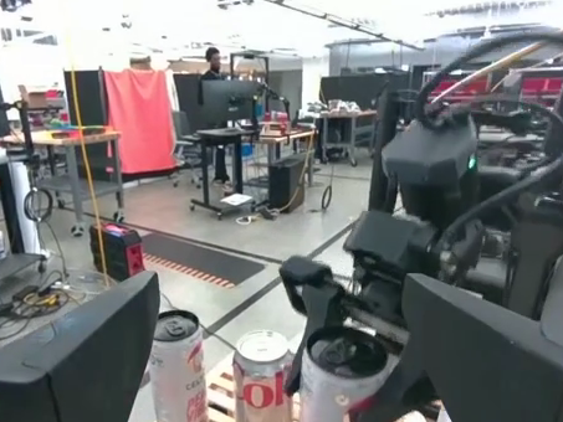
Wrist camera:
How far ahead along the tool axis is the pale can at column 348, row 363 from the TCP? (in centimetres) Around 12 cm
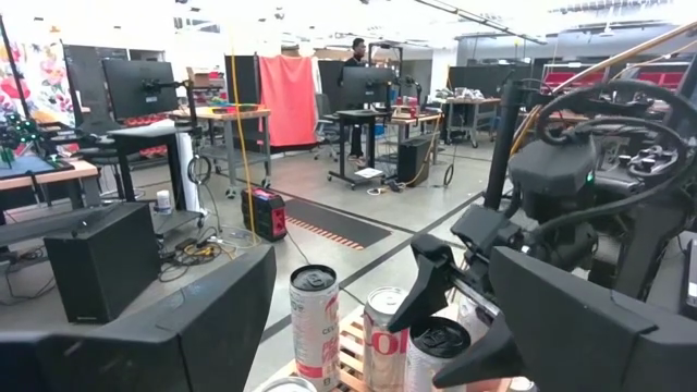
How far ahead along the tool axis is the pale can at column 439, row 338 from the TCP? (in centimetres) Around 16 cm
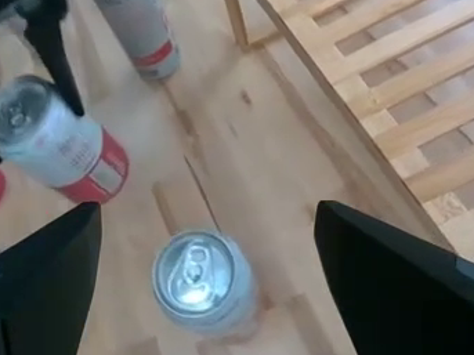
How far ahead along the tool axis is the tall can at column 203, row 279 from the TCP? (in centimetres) Around 14 cm
